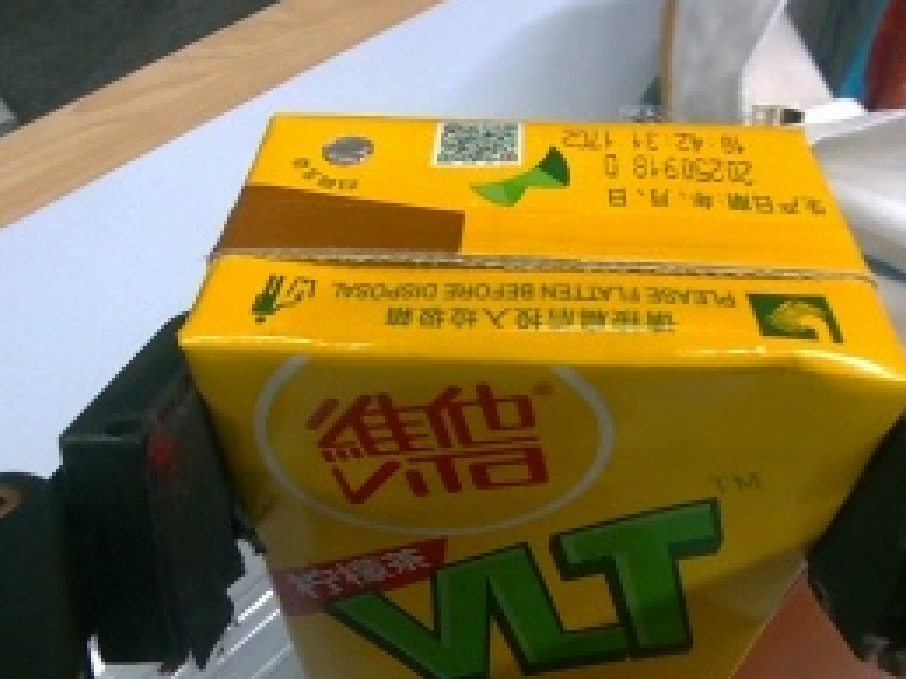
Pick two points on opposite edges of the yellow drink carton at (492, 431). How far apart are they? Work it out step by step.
Physical size ≈ 6.7 cm
Edges: (215, 423), (880, 444)
Size in the image = √((880 − 215)² + (444 − 423)²) = 665 px
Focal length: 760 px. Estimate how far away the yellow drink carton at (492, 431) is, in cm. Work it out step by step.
Depth = focal length × physical size / size in the image = 760 × 6.7 / 665 = 7.7 cm
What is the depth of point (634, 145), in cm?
9.3
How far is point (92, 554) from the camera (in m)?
0.071
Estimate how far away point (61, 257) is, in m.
0.292
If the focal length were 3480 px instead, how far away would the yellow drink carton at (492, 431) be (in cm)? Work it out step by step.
Depth = focal length × physical size / size in the image = 3480 × 6.7 / 665 = 35.1 cm
